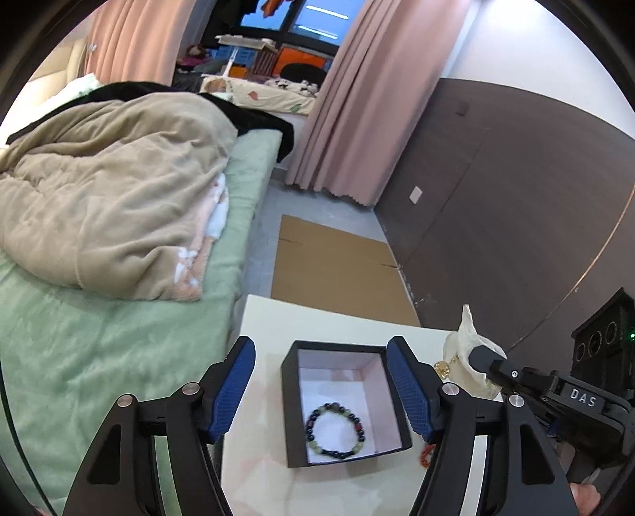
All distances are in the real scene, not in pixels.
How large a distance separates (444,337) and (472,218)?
2.397ft

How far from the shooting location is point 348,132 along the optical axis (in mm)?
1342

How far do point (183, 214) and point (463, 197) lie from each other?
1.08 m

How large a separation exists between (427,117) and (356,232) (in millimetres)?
945

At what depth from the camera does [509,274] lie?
0.65 m

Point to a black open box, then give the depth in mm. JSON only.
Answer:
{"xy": [344, 401], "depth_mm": 248}

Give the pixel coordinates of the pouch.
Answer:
[456,347]

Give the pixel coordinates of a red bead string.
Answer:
(426, 456)

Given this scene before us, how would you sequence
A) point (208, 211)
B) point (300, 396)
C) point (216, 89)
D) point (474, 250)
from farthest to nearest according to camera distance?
point (216, 89), point (474, 250), point (208, 211), point (300, 396)

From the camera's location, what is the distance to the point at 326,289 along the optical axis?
102.9 cm

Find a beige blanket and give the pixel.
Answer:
[111,198]

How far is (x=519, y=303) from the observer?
594 mm

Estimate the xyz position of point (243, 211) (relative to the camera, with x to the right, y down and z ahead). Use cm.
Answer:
(-15.4, -13.1, 46.8)

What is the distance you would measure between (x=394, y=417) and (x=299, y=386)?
0.10 meters

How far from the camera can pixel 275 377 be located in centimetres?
24.3

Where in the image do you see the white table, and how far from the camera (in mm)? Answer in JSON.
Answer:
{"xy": [277, 322], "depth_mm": 297}

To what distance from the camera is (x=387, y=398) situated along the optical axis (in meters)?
0.22

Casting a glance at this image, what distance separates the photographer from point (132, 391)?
167 millimetres

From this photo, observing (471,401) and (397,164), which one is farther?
(397,164)

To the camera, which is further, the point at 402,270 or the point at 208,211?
the point at 402,270

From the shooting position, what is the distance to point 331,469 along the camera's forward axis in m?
0.19

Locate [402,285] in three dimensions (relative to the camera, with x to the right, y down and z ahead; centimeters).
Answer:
(43.8, 5.1, 124.1)
